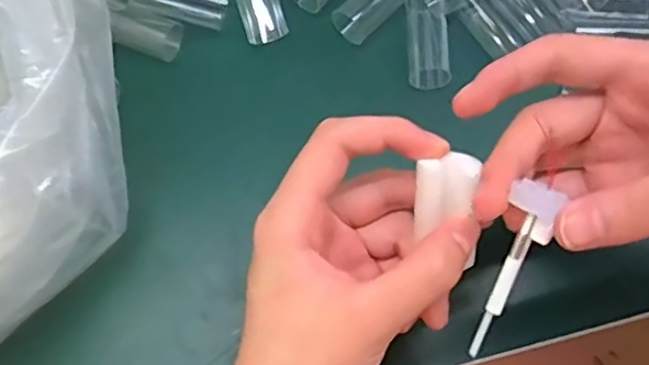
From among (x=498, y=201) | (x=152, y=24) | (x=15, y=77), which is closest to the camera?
(x=498, y=201)

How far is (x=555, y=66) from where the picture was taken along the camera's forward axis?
0.745 feet

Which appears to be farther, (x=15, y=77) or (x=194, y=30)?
(x=194, y=30)

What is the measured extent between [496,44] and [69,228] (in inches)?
8.82

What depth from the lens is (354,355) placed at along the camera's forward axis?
0.224 metres

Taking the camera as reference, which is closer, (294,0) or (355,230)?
(355,230)

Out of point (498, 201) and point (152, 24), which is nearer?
point (498, 201)

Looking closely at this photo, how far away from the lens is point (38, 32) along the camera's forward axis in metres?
0.247

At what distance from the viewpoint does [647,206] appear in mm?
203

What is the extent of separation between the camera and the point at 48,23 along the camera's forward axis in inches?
9.82

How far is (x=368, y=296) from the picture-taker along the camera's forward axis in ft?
0.730

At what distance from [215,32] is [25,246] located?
154mm

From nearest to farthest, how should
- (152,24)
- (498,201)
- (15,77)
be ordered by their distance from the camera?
(498,201)
(15,77)
(152,24)

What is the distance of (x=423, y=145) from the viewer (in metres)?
0.232

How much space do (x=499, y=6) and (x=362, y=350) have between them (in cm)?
20.2

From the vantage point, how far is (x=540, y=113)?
0.768 feet

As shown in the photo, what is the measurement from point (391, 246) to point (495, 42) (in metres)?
0.137

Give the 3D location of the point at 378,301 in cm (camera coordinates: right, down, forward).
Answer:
(1.8, 4.1, 22.2)

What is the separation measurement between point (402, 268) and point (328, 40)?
0.165 m

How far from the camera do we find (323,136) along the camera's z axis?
0.235m

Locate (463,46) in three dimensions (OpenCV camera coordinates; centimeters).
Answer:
(7.2, -7.0, 33.5)

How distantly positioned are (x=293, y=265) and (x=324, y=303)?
0.018 meters

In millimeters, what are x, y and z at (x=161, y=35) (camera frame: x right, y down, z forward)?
(-82, -74, 325)
